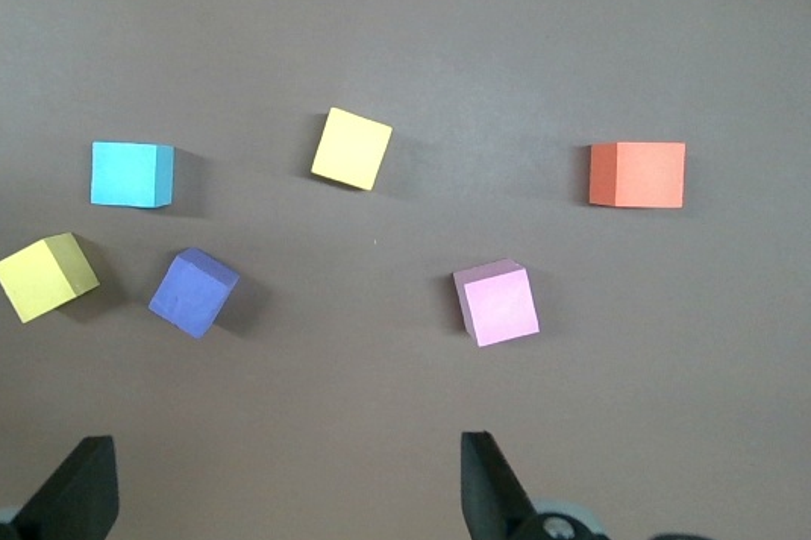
Input: Grasp planning: width of the light blue cube at (132, 170)?
Output: 3.0 inches.
Input: Grasp planning: width of the purple block at (196, 287)?
Output: 2.4 inches.
Input: Estimate depth: the yellow block at (44, 275).
Output: 22.0 inches.
